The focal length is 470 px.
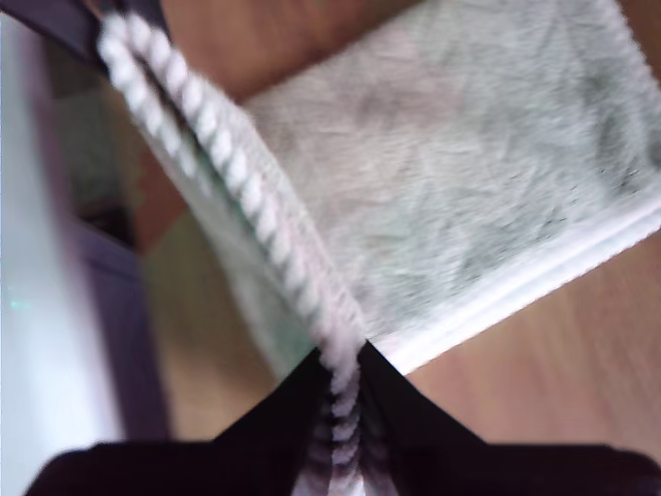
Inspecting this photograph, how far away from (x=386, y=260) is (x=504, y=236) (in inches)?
1.94

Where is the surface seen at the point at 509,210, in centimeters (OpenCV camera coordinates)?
(7.2, -1.7, 19.5)

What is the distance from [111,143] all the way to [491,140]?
0.560ft

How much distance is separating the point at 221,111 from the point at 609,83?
17.9 cm

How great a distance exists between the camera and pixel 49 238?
0.21m

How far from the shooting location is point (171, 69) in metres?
0.10

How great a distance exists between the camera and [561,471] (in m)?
0.05

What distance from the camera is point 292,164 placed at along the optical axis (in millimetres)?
196

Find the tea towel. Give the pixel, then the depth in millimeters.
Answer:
[465, 176], 198 millimeters

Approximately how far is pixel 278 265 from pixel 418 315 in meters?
0.09

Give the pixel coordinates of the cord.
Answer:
(208, 135)

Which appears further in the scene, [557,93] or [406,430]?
[557,93]

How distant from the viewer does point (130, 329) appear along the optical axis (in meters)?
0.20

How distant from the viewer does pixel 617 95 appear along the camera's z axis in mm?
204

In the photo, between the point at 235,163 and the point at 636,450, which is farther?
the point at 636,450

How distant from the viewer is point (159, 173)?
0.697 feet

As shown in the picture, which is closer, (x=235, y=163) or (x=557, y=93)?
(x=235, y=163)

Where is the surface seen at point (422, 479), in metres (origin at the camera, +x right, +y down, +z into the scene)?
(0.011, 0.030, 0.062)

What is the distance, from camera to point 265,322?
0.20 m
